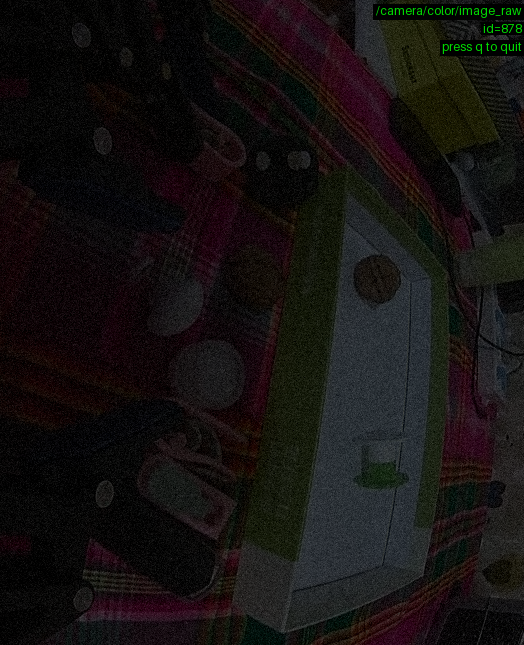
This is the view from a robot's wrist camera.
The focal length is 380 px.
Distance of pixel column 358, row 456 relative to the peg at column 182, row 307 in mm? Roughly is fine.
157 millimetres

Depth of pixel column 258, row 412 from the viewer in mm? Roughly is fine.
177 millimetres

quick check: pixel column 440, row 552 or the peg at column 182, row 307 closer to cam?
the peg at column 182, row 307

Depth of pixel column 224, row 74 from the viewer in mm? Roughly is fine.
193 millimetres

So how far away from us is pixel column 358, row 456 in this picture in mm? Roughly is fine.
225 millimetres

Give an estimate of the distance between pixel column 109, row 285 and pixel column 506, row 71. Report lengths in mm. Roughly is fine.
795 millimetres

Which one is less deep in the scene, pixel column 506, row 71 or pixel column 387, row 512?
pixel column 387, row 512

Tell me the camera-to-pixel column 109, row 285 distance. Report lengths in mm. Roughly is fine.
136 millimetres

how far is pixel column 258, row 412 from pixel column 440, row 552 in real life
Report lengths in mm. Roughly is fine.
309 millimetres

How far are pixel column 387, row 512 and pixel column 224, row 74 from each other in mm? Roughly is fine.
316 millimetres

